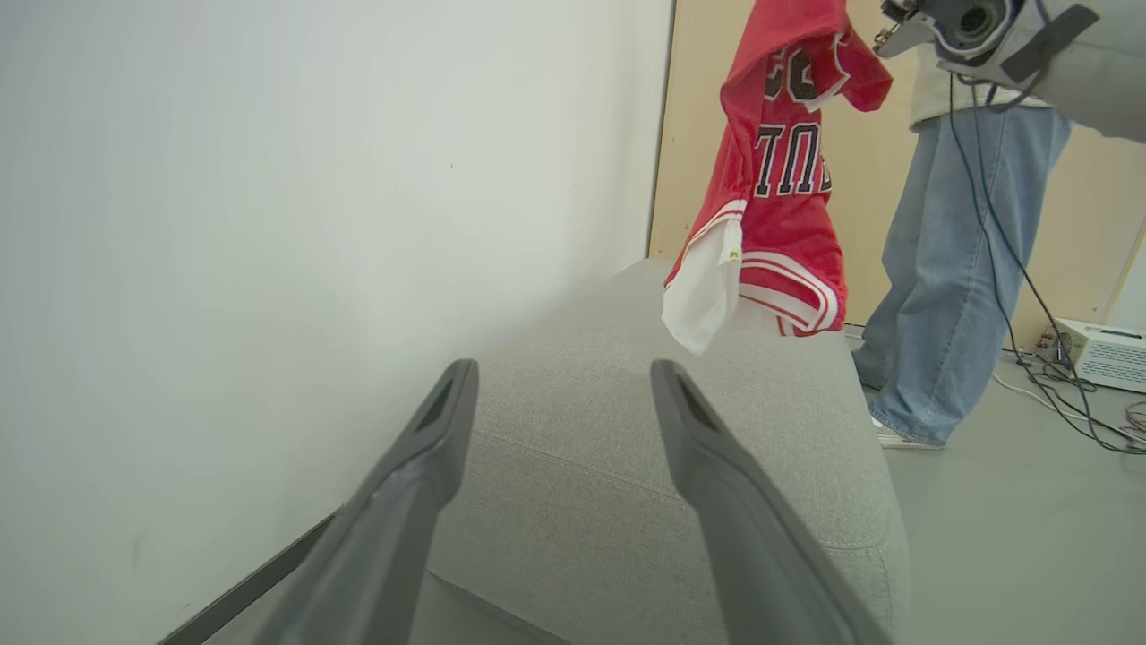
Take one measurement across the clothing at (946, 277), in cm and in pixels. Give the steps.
Actual span ≈ 67.5 cm
Edge pixels: (898, 431), (998, 115)
Apparent span = √((998 - 898)² + (431 - 115)²) = 331 px
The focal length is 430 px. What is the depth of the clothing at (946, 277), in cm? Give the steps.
Distance = focal length × actual span / apparent span = 430 × 67.5 / 331 = 87.7 cm
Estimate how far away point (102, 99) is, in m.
0.395
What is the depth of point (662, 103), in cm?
184.0
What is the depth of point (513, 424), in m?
0.498
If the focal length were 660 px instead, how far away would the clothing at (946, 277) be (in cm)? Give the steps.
Distance = focal length × actual span / apparent span = 660 × 67.5 / 331 = 134.6 cm
